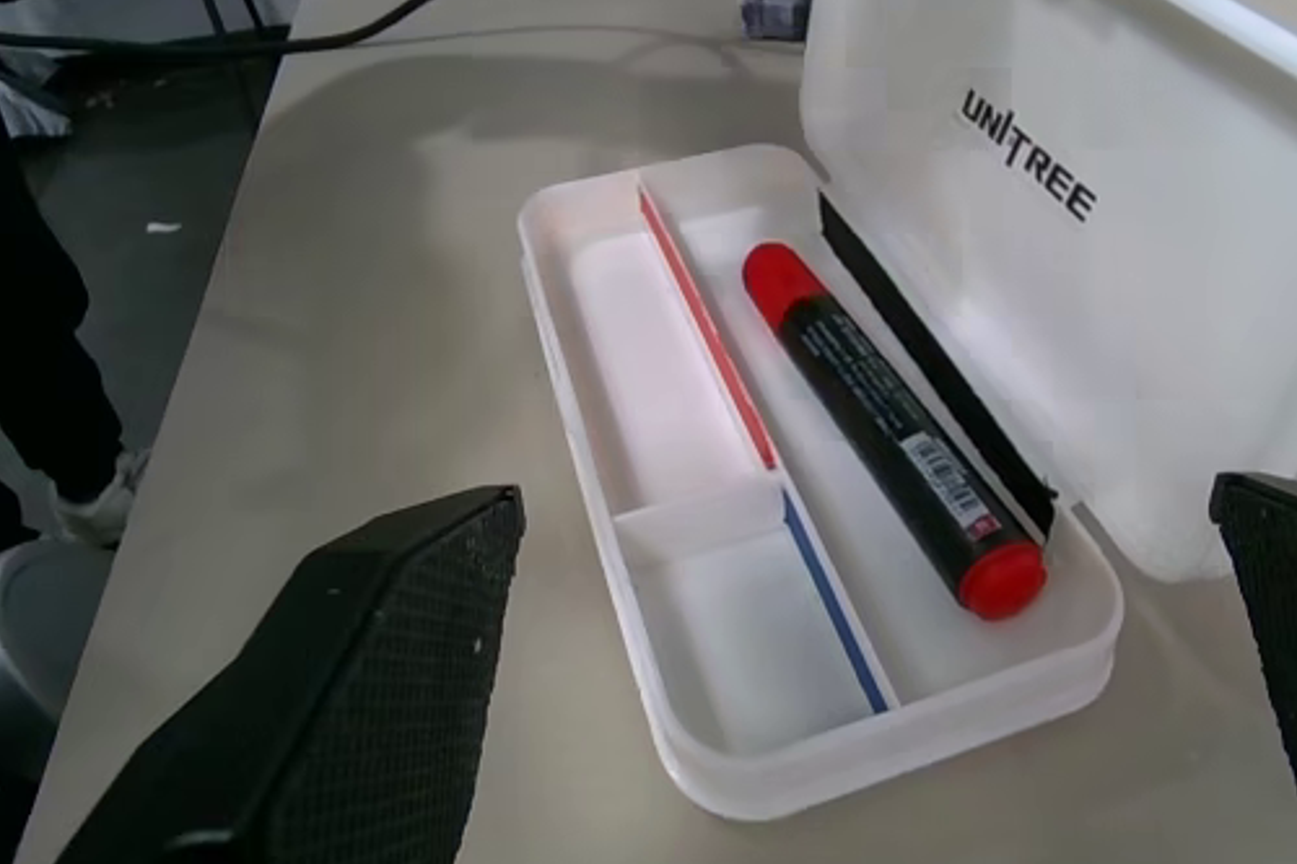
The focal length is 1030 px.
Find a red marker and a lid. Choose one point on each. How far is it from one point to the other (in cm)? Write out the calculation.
Red marker: pixel (963, 525), depth ≈ 17.5 cm
Lid: pixel (1158, 221), depth ≈ 15.7 cm
Gap across the image ≈ 5.5 cm
Depth gap = 17.5 - 15.7 = 1.8 cm
Total distance = √(gap across the image² + depth gap²) = √(5.5² + 1.8²) = 5.8 cm
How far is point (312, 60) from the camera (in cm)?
36.4
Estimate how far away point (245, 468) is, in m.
0.215
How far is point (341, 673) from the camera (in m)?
0.063
